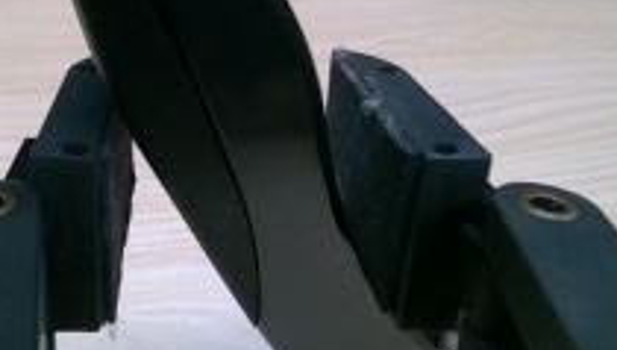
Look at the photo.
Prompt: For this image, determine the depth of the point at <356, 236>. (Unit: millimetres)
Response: 104

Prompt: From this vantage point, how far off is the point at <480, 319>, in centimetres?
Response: 8

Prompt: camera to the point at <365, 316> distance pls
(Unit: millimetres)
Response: 115

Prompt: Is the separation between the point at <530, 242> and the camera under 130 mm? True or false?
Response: True.

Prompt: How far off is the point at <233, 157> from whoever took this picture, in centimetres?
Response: 9

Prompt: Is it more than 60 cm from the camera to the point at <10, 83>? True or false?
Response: False.

